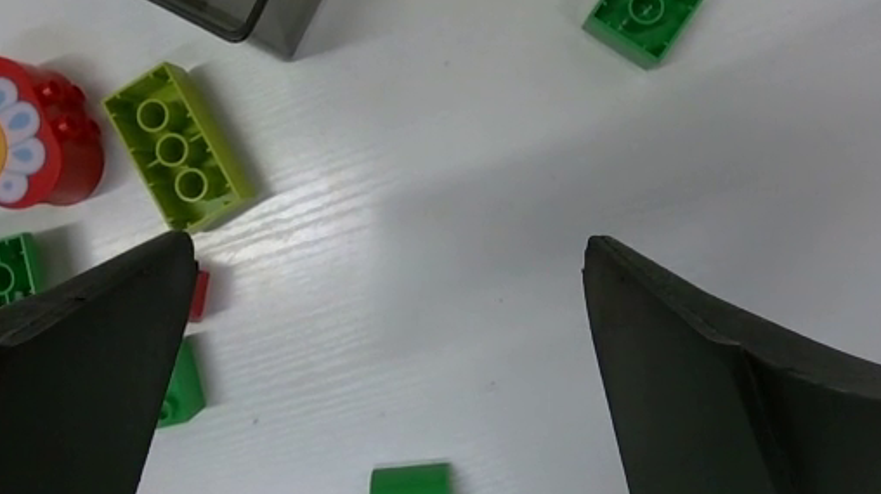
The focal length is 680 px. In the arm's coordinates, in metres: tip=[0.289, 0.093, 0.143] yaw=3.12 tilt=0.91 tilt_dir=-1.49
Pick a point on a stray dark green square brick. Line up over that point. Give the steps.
Stray dark green square brick: pixel (649, 4)
Spot straight below the gripper: (441, 223)
Offset right in the picture ~ 0.081 m
Offset up in the picture ~ 0.086 m
Picture right, in the arm's axes = (cos(yaw), sin(yaw)) = (cos(3.12), sin(3.12)) = (-1.000, 0.022)
Picture up, in the arm's axes = (-sin(yaw), cos(yaw)) = (-0.022, -1.000)
Move = offset right * picture right + offset up * picture up = 0.081 * (-1.000, 0.022) + 0.086 * (-0.022, -1.000) = (-0.083, -0.084) m
Goal = tip + move = (0.289, 0.093) + (-0.083, -0.084) = (0.206, 0.009) m
Length of the move = sqrt((-0.083)**2 + (-0.084)**2) = 0.118 m
Lined up to begin with (within 0.02 m)? 0.118 >= 0.02, so no
